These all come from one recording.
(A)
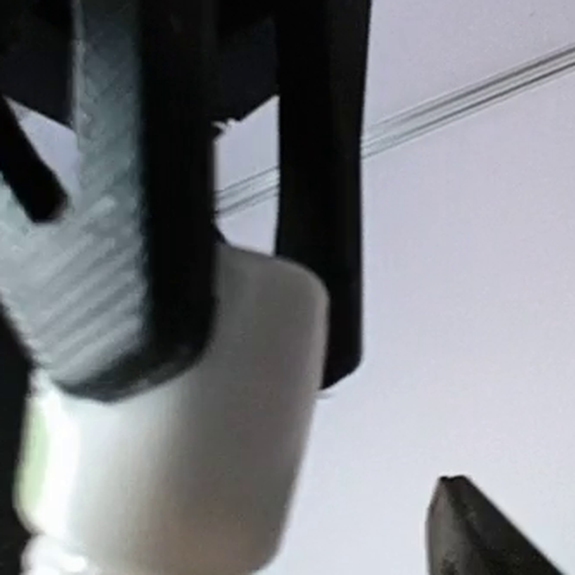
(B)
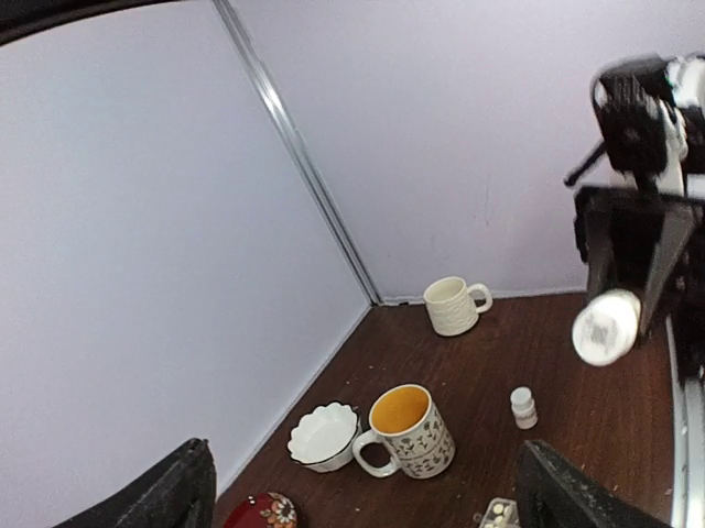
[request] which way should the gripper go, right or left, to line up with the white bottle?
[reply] right
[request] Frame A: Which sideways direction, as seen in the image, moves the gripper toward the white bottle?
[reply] left
